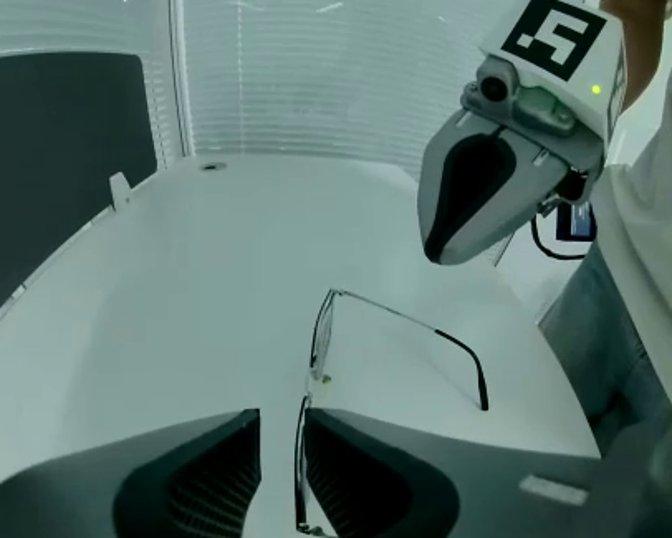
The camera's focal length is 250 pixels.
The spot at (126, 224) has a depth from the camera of 29.1 centimeters.
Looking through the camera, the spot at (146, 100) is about 35.1 centimeters away.
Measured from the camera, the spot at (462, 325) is 24.4 centimeters away.
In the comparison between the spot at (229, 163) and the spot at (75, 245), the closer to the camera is the spot at (75, 245).
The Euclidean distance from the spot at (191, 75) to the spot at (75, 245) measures 57.7 centimeters.
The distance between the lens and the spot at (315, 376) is 17.1 centimeters.
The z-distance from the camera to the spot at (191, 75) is 51.7 centimeters.
